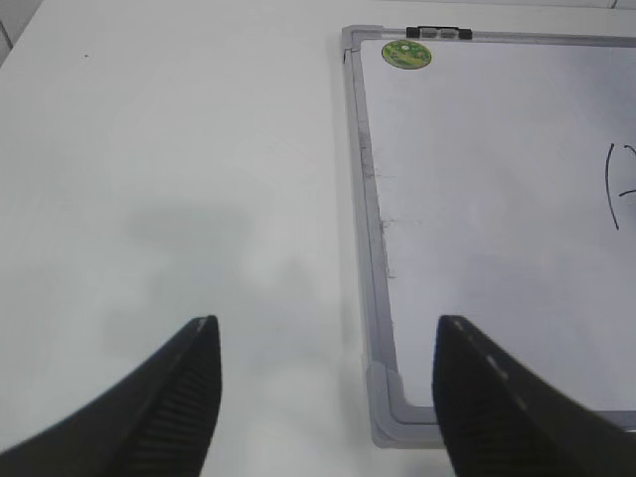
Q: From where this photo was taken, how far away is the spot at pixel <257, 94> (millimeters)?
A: 497 mm.
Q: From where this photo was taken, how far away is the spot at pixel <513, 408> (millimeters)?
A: 78 mm.
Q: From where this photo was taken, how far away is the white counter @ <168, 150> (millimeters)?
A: 440 mm.
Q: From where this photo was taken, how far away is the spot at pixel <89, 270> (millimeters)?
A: 357 mm.
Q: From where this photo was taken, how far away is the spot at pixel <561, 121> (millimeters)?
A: 486 mm.
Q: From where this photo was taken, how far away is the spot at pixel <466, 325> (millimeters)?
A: 110 mm.
